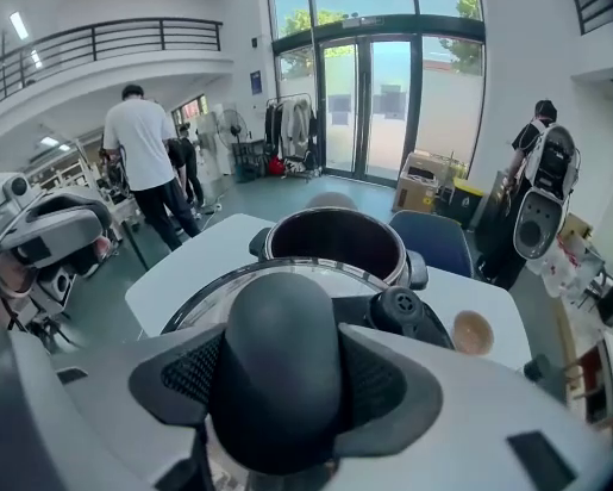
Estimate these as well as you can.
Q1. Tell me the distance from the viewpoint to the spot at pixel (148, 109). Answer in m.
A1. 1.04 m

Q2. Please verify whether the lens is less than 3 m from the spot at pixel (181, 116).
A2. No

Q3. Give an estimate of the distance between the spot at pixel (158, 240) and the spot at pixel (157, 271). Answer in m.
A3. 2.57 m

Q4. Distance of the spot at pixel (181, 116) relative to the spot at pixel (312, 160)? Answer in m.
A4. 6.54 m

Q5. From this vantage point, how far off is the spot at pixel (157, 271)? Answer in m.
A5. 0.64 m

